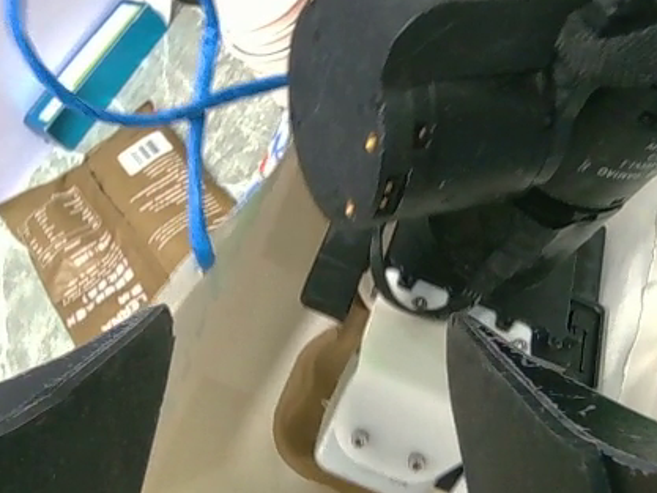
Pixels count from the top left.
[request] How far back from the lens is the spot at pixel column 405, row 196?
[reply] about 5.6 inches
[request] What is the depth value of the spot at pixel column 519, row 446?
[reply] about 3.6 inches
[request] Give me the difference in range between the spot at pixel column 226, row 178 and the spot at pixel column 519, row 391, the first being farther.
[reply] about 19.8 inches
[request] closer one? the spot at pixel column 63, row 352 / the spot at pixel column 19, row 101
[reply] the spot at pixel column 63, row 352
